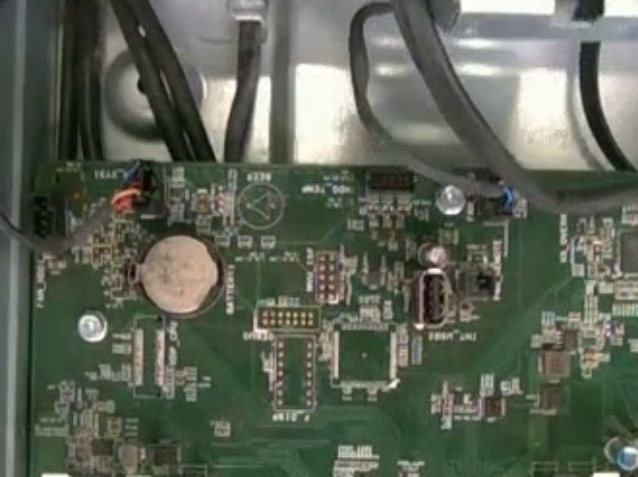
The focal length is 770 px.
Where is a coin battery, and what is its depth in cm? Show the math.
Location: (176, 275)
Edge pixels: (151, 246), (207, 302)
Apparent size = √((207 - 151)² + (302 - 246)²) = 79 px
Actual size ≈ 2.1 cm
Distance = focal length · actual size / apparent size = 770 · 2.1 / 79 = 20.5 cm
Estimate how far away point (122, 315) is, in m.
0.203
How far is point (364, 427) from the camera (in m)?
0.204
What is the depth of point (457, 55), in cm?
22.0
